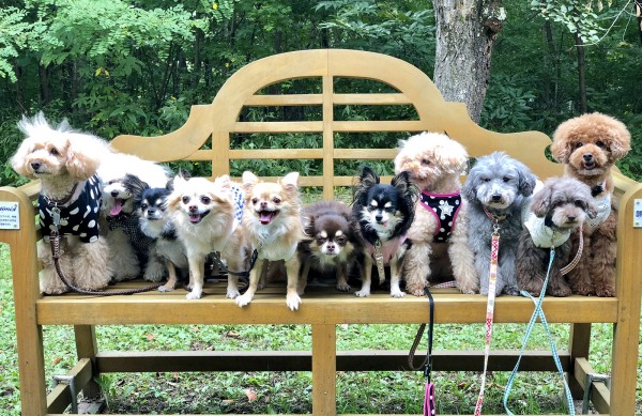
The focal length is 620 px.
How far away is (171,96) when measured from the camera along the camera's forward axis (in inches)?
372

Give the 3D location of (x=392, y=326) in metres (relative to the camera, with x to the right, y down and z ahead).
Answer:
(0.60, 0.99, 5.18)

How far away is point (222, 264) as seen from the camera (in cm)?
302

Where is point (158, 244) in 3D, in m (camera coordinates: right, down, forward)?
(-0.85, 0.19, 3.23)

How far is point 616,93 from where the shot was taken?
32.8 feet

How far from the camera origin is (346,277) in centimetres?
324

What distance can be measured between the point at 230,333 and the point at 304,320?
2329 mm

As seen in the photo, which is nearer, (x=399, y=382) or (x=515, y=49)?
(x=399, y=382)

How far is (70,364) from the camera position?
438 centimetres

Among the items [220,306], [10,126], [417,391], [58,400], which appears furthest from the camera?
[10,126]

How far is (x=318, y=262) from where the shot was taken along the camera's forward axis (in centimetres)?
307

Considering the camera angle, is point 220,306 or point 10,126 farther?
point 10,126

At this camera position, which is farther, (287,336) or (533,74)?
(533,74)

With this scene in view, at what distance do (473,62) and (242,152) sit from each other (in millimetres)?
2445

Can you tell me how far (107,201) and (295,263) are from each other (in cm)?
113

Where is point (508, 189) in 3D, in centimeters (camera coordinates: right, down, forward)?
(86, -8, 285)

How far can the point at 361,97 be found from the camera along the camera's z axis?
12.5ft

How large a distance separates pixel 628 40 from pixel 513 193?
8352 millimetres

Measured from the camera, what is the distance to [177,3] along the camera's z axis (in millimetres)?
8266

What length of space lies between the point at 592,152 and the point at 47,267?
2.71 metres

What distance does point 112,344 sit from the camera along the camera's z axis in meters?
4.70

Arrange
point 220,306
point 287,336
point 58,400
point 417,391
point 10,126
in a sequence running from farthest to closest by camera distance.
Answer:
point 10,126 → point 287,336 → point 417,391 → point 58,400 → point 220,306

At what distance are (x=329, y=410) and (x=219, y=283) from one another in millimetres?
881
